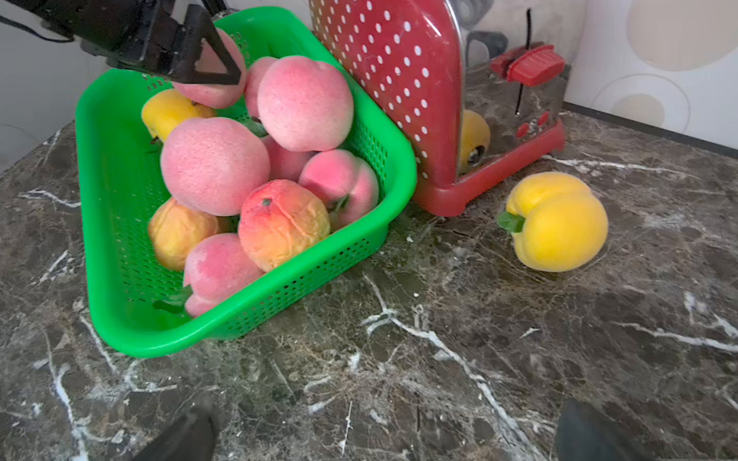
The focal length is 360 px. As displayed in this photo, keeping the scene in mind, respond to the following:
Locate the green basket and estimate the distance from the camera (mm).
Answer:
[156, 343], 249 mm

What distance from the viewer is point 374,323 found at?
0.331 meters

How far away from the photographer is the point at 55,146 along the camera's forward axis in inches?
21.68

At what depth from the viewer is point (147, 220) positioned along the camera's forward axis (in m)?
0.381

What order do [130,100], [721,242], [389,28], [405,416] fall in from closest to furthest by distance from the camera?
1. [389,28]
2. [405,416]
3. [721,242]
4. [130,100]

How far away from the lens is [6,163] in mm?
595

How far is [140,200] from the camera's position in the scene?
0.390 metres

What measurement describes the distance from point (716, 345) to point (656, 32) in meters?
0.293

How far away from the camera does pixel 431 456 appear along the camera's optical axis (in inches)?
10.69

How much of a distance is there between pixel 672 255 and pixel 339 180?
0.310 m

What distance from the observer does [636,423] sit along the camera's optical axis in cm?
25.7

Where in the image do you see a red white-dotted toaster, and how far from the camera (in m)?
(379, 56), 0.298 m

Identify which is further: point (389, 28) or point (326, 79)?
point (326, 79)

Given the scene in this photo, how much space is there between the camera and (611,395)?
26.9 centimetres

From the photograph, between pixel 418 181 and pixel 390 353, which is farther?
pixel 418 181

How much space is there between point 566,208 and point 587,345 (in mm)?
108

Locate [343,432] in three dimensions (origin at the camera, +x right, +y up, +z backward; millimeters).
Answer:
(-19, -149, -291)

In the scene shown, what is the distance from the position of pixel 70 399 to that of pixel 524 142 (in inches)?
18.79

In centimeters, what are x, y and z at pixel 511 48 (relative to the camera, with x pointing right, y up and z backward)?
(10.8, 12.8, -26.1)
